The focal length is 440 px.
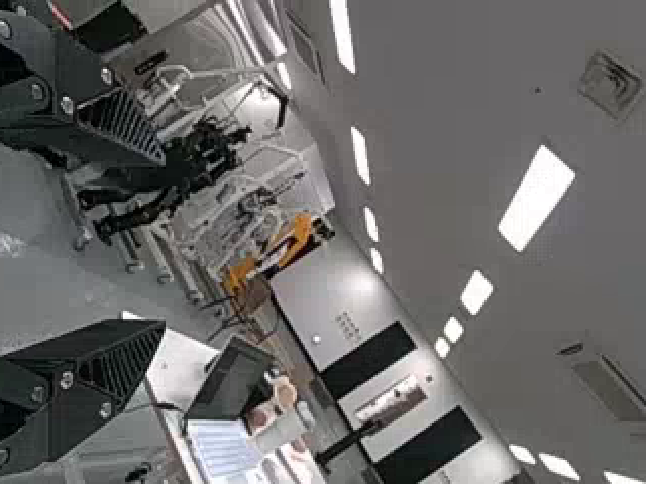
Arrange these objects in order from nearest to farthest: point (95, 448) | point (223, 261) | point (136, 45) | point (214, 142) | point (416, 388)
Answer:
point (95, 448)
point (214, 142)
point (136, 45)
point (223, 261)
point (416, 388)

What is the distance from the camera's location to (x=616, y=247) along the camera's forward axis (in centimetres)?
261.8

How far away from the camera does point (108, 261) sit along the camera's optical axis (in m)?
3.125

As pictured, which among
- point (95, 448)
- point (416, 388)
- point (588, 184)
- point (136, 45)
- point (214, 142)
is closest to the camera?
point (95, 448)

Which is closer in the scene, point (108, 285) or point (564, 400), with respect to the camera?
point (108, 285)

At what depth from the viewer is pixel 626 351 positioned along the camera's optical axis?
3.166m

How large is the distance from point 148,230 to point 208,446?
3535mm

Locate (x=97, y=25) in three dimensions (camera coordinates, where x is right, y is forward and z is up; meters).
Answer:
(-2.207, 4.183, 2.129)

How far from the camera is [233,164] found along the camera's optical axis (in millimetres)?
3384

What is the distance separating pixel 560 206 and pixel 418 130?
1546mm

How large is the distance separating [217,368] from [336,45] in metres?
4.229

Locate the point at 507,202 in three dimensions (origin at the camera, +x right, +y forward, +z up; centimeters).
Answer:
(141.9, 341.3, 30.4)

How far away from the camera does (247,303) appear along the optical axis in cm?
464.8

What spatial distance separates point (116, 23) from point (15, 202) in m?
2.627

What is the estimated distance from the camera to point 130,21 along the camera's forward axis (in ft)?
14.017

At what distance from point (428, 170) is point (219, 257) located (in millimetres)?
2866

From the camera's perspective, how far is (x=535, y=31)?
85.98 inches

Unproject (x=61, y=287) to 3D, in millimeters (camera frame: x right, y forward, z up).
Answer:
(-1443, 2361, -251)

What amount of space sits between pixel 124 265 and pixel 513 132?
293.7cm

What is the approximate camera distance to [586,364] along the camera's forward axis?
12.253 ft

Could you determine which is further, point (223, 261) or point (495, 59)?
point (223, 261)

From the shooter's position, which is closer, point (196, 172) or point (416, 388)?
point (196, 172)

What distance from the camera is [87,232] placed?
114.15 inches
